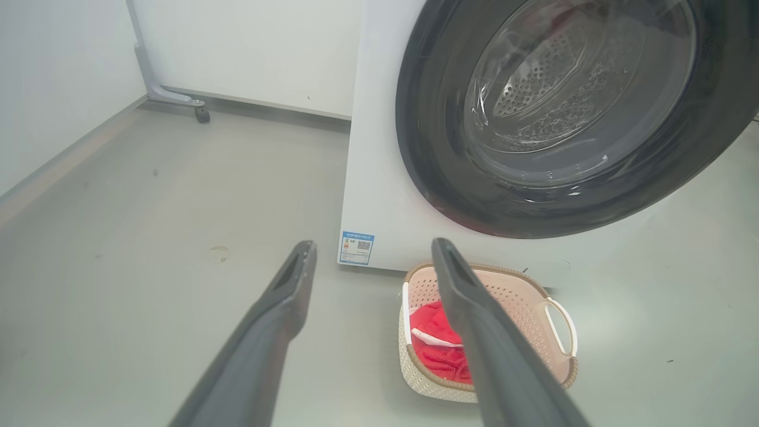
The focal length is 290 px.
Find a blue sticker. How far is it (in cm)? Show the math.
Pixel: (356, 247)
Edges: (340, 247), (371, 251)
Size in the image = √((371 − 340)² + (251 − 247)²) = 31 px
Actual size ≈ 7.1 cm
Distance = focal length × actual size ÷ size in the image = 290 × 7.1 ÷ 31 = 66.4 cm
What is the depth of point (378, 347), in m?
0.61
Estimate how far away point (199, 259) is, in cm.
68.7
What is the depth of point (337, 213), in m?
0.86
